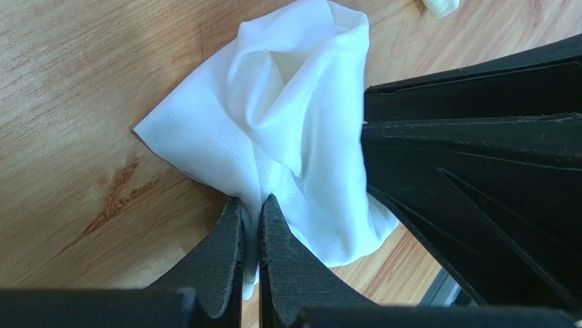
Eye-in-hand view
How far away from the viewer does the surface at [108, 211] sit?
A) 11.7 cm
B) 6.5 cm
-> A) 11.7 cm
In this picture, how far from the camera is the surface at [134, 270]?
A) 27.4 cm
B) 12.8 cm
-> B) 12.8 cm
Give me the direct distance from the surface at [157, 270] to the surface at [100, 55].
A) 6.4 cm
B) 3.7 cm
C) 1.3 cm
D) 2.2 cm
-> A) 6.4 cm
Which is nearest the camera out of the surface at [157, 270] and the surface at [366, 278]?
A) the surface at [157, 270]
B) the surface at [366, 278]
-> A) the surface at [157, 270]
